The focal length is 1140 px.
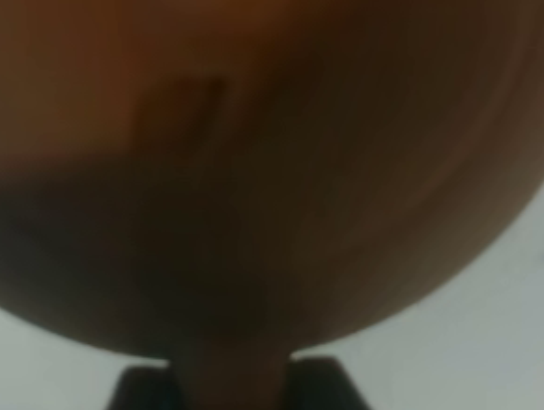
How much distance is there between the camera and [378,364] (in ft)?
0.69

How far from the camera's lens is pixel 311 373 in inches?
4.46

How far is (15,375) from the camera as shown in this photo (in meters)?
0.21

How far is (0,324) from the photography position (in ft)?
0.69

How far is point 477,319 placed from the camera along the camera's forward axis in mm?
207

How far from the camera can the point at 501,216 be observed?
0.605ft

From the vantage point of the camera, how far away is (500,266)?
0.669 ft

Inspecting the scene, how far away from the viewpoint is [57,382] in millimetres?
213

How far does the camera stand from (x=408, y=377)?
21.1 centimetres
